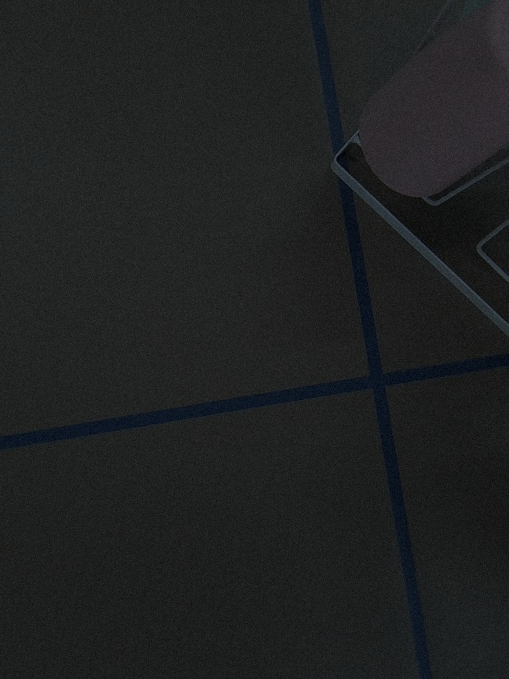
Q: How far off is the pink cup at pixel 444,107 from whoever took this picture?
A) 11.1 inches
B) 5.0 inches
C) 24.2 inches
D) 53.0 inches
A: A
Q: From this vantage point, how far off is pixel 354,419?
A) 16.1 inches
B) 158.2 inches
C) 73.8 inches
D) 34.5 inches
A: A
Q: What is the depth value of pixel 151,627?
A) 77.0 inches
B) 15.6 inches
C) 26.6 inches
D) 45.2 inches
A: B
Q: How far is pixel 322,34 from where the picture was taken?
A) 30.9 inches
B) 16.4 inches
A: B
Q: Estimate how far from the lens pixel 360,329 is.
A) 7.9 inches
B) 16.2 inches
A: B
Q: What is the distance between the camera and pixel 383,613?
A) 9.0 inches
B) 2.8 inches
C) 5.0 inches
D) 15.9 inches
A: D
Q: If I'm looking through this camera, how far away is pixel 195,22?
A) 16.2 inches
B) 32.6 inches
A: A
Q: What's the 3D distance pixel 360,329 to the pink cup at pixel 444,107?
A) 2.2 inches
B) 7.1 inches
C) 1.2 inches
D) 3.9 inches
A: B
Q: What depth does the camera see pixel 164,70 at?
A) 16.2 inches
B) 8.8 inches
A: A
